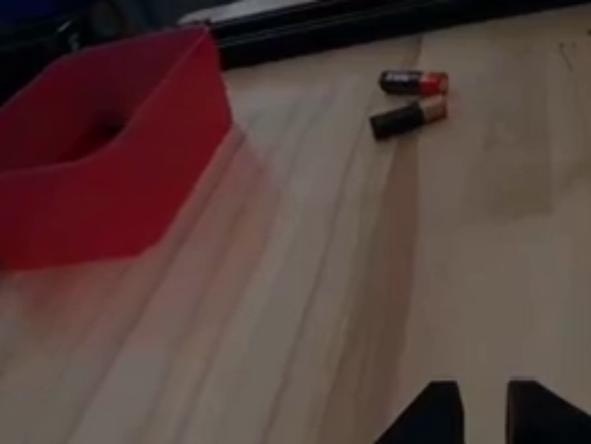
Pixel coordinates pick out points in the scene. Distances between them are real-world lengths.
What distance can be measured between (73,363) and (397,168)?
0.202 meters

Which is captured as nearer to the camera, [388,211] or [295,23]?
[388,211]

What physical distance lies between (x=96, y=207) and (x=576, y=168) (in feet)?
0.851

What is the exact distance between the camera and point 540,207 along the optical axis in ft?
1.153

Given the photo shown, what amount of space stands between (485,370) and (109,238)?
24.4 centimetres

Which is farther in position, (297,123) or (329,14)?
(329,14)

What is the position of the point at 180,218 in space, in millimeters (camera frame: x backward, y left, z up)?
(-463, 67, 1)

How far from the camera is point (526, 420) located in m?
0.085

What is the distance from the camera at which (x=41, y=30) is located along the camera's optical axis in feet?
8.180

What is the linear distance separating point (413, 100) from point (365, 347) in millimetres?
233

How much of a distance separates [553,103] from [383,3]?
245 millimetres

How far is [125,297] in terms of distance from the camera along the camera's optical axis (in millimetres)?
409

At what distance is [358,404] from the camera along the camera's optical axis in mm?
286

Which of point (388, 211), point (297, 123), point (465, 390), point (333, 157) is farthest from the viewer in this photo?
point (297, 123)

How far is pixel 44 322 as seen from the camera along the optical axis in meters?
0.414

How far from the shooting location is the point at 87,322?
15.76 inches

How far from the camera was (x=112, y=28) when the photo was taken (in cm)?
323.3

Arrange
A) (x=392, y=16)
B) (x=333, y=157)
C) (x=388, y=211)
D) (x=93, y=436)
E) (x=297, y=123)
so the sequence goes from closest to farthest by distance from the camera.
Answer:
(x=93, y=436) → (x=388, y=211) → (x=333, y=157) → (x=297, y=123) → (x=392, y=16)

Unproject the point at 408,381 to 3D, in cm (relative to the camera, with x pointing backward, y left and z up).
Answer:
(-28.7, -4.5, -6.4)

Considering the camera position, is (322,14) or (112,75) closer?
(112,75)

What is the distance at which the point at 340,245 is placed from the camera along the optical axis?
38.2cm

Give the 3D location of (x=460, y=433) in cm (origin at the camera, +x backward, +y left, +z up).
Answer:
(-8.3, -1.9, -2.5)

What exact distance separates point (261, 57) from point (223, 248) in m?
0.274
